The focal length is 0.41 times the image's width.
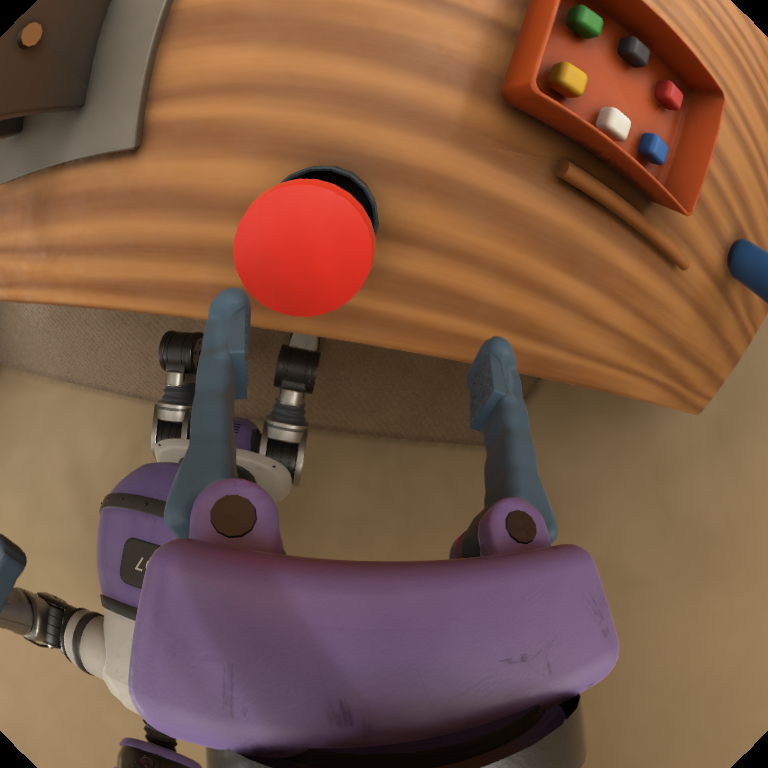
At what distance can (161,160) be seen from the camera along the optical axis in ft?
0.521

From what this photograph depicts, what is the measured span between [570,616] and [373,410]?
4.576 ft

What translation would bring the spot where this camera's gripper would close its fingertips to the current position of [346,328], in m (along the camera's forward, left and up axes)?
(0.149, 0.028, 0.030)

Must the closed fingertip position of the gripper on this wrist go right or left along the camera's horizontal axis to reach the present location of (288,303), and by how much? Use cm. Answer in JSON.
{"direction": "left", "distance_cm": 4.0}

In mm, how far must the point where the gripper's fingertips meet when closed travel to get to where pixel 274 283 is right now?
51

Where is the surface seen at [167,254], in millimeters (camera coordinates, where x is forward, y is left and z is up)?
(214, 192, 115)

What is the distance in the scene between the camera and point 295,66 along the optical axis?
0.131 m

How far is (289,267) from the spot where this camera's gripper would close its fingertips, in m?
0.048

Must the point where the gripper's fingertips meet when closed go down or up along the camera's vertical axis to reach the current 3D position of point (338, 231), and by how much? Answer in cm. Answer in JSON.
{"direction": "up", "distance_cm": 4.5}

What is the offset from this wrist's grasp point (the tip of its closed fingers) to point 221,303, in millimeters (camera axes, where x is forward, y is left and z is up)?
(-31, 54, 9)

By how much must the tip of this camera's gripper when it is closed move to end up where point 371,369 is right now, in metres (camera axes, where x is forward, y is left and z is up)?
(1.136, 0.044, 0.038)

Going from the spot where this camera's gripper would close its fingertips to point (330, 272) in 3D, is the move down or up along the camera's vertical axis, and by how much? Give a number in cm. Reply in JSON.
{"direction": "up", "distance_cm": 3.0}

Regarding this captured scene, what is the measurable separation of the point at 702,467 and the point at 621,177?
2.853 ft

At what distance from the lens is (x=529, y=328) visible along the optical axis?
0.294m

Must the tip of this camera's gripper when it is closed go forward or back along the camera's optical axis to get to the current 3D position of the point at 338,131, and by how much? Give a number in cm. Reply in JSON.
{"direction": "forward", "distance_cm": 3.7}

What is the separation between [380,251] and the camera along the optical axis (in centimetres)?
23.7

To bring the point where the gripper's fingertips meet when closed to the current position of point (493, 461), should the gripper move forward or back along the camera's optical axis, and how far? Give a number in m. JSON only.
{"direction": "back", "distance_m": 0.038}

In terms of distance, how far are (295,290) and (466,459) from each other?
61.99 inches

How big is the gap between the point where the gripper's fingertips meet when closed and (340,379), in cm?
117.3

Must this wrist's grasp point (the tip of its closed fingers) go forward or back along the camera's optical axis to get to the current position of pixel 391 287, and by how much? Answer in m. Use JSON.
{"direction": "forward", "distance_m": 0.125}
